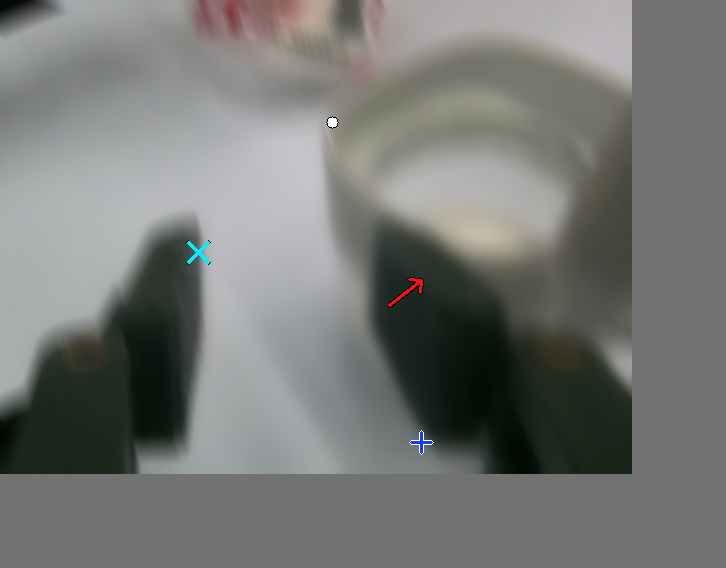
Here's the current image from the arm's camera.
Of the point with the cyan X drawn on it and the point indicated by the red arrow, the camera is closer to the point indicated by the red arrow.
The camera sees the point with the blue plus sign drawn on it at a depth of 18.7 cm.
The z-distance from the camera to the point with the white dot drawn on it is 14.7 cm.
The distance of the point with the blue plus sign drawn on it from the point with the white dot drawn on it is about 11.7 cm.
